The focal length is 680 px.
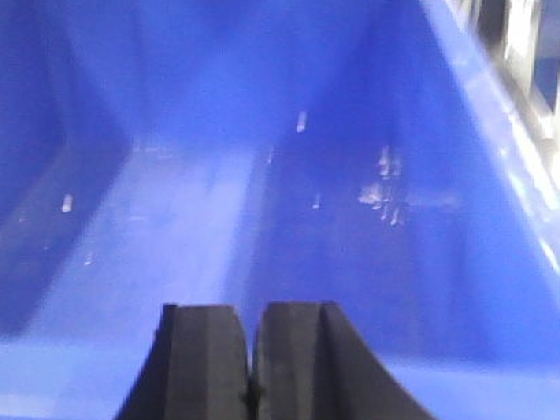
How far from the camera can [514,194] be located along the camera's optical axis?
235 millimetres

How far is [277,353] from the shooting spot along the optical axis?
0.329 ft

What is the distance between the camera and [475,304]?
0.292 meters

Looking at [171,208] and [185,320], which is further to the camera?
[171,208]

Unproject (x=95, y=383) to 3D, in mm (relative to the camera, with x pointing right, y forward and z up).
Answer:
(-44, 164, -41)

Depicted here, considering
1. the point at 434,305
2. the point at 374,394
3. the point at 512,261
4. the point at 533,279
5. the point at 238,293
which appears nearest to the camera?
the point at 374,394

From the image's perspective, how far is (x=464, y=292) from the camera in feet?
1.034

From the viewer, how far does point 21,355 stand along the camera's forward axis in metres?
0.171

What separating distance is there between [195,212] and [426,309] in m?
0.199

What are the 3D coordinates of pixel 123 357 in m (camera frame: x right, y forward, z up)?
(-0.039, 0.171, -0.037)

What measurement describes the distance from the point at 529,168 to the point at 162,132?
0.421 m

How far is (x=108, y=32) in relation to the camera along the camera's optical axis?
574 millimetres

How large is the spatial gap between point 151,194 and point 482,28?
21.56 inches

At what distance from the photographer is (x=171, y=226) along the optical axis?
517 millimetres

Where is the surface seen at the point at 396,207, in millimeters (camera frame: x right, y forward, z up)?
(90, 534, 2)

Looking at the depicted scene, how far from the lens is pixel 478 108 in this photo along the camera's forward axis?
297mm

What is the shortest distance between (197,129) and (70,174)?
0.391 ft

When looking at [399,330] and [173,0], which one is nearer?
[399,330]

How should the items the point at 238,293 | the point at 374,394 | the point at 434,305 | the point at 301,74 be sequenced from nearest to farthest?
the point at 374,394 < the point at 434,305 < the point at 238,293 < the point at 301,74

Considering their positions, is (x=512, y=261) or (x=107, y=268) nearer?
(x=512, y=261)

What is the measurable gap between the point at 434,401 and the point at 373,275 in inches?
12.05

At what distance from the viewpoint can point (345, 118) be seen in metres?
0.597

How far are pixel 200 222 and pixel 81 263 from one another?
94mm
